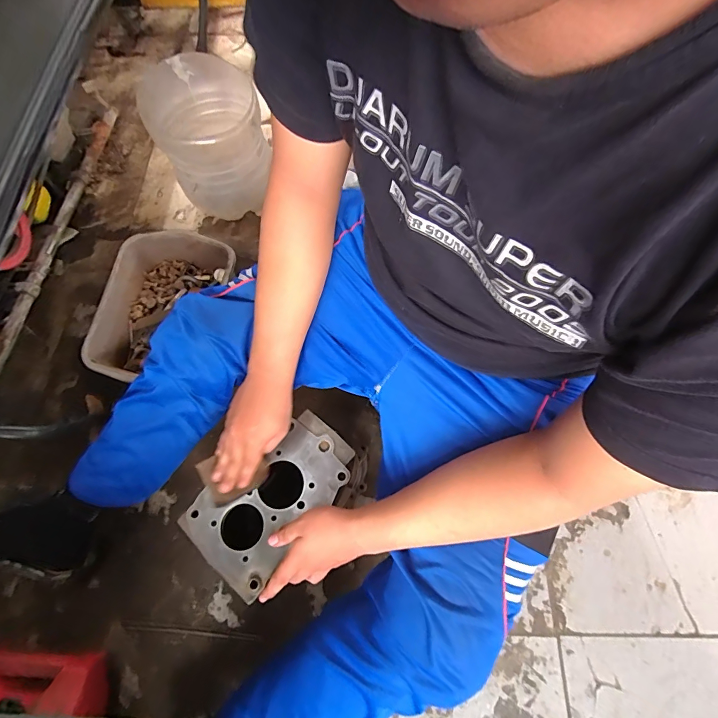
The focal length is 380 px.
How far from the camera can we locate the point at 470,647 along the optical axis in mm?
425

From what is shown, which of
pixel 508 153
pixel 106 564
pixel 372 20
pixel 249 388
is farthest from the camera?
pixel 106 564

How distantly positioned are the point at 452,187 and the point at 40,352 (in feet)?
3.21

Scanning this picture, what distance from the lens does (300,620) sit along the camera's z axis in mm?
698

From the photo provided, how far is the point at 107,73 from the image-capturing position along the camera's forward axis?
1.19 metres

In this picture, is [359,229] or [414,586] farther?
[359,229]

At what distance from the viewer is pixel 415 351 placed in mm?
484

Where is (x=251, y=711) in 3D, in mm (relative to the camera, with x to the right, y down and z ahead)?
(-149, 488, 521)

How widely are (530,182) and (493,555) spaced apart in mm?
405

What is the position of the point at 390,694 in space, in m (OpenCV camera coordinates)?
(0.038, 0.403, 0.453)

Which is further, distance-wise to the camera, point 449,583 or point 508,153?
point 449,583

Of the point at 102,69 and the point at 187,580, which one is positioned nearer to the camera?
the point at 187,580

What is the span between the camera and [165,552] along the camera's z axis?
0.74 m

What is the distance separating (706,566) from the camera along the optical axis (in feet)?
2.29

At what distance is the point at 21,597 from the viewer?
0.71 m

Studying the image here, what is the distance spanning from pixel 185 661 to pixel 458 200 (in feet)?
2.85

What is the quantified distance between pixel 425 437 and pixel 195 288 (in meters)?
0.67

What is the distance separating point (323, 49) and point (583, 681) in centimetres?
95.9

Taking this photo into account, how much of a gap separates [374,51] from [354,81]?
0.126 feet

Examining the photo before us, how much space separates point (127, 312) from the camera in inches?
33.30

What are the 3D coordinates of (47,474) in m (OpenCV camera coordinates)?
(-0.624, 0.231, 0.756)

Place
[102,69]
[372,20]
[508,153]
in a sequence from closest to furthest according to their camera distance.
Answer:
[508,153]
[372,20]
[102,69]

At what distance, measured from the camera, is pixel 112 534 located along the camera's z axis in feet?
2.43
